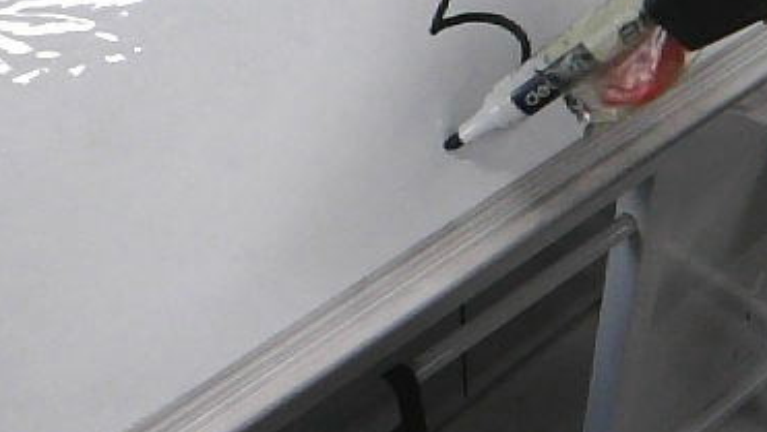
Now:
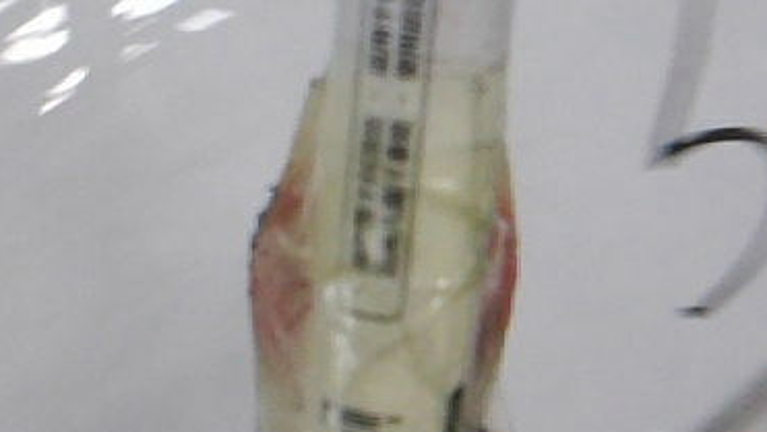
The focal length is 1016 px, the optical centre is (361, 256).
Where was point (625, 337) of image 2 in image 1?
[402, 152]
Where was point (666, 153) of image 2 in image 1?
[438, 21]
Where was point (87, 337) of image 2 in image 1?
[5, 82]
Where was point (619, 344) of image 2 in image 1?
[397, 156]
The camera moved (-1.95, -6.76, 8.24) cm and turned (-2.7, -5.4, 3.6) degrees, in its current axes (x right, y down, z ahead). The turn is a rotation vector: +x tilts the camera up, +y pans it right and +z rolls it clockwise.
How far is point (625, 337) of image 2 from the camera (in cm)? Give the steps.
Match in image 1: (402, 152)
Lens distortion: small
Corrected for the turn = (402, 152) rotated by (2.7, 5.4, -3.6) degrees = (491, 97)
Disparity in y = 97 - 337 = -240 px
Pixels from centre = 97 - 256 = -159 px
Depth = (focal length × move down - pixels from centre × move ahead) / disparity = (1016 × (-6.76) - (-159) × 8.24) / (-240) = (-6868.16 - (-1310.16)) / (-240) = -5558 / (-240) = 23.2 cm
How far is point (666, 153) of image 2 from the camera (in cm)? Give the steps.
Match in image 1: (438, 21)
Lens distortion: small
Corrected for the turn = (438, 21) rotated by (2.7, 5.4, -3.6) degrees = (520, -41)
Disparity in y = -41 - 153 = -194 px
Pixels from centre = -41 - 256 = -297 px
Depth = (focal length × move down - pixels from centre × move ahead) / disparity = (1016 × (-6.76) - (-297) × 8.24) / (-194) = (-6868.16 - (-2447.28)) / (-194) = -4420.88 / (-194) = 22.8 cm
